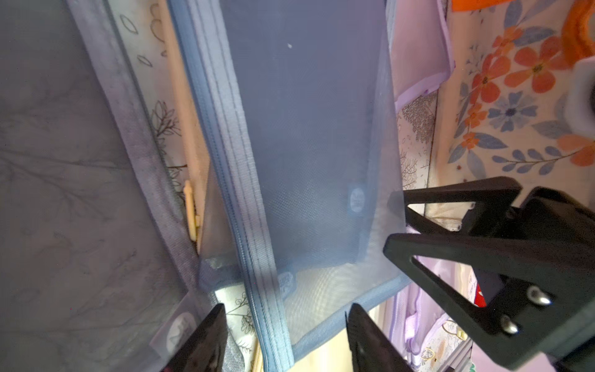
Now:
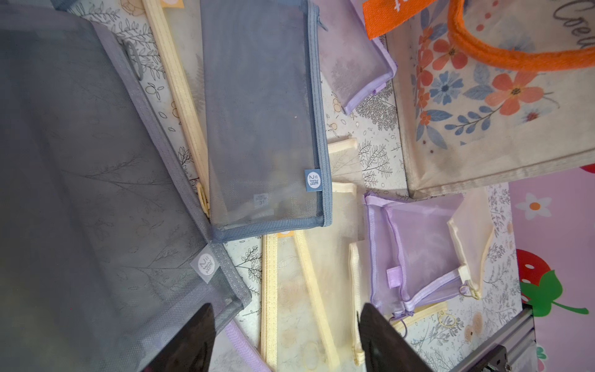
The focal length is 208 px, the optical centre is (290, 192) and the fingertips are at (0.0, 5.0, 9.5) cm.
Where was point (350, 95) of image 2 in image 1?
[401, 87]
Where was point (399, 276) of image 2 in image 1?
[414, 325]
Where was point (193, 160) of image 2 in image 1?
[180, 133]
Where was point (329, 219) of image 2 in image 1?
[364, 257]
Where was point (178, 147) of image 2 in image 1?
[153, 100]
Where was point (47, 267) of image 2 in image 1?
out of view
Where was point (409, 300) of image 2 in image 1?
[418, 353]
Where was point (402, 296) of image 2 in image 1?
[412, 347]
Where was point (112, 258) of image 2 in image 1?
out of view
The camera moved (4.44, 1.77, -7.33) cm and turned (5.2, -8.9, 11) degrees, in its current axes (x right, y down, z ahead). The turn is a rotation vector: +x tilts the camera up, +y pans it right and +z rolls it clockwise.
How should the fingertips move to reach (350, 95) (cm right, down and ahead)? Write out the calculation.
In image 1: (401, 87)
Lens distortion: small
Corrected for the turn = (401, 87) rotated by (-5.2, 8.9, -11) degrees = (417, 78)
Parallax in x = 417 - 350 = 67 px
Pixels from centre = 417 - 290 = 127 px
Depth = (focal length * move right - pixels from centre * move ahead) / parallax = (208 * 4.44 - 127 * (-7.33)) / 67 = (923.52 - (-930.91)) / 67 = 1854.43 / 67 = 27.7 cm
Right of the camera ~ 8.0 cm
Down from the camera ~ -12.2 cm
From the fingertips = (right, down, depth) - fingertips = (8.0, -12.2, 27.7) - (0.0, 5.0, 9.5) = (8.0, -17.2, 18.2) cm
Is that point where the fingertips would close? no
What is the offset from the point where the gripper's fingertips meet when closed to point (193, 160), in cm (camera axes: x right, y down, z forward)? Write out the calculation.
In image 1: (180, 133)
Lens distortion: small
Corrected for the turn = (180, 133) rotated by (-5.2, 8.9, -11) degrees = (213, 173)
Parallax in x = 213 - 193 = 20 px
Pixels from centre = 213 - 290 = -77 px
Depth = (focal length * move right - pixels from centre * move ahead) / parallax = (208 * 4.44 - (-77) * (-7.33)) / 20 = (923.52 - 564.41) / 20 = 359.11 / 20 = 18.0 cm
Right of the camera ~ -8.4 cm
Down from the camera ~ -2.6 cm
From the fingertips = (right, down, depth) - fingertips = (-8.4, -2.6, 18.0) - (0.0, 5.0, 9.5) = (-8.4, -7.6, 8.5) cm
Is that point where the fingertips would close? no
